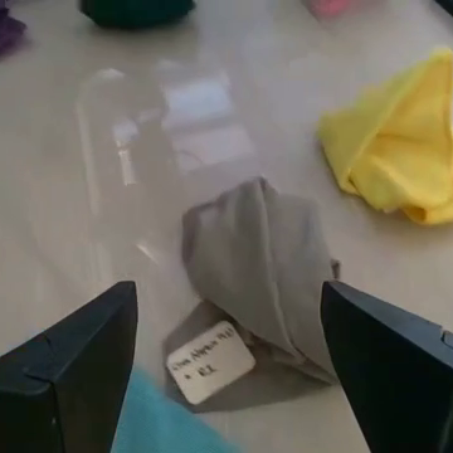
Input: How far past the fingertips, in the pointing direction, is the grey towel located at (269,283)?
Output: 4.8 in from the fingertips.
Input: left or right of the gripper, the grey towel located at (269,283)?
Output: Pretty sure it's right.
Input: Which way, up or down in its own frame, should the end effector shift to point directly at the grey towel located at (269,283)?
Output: Go down.
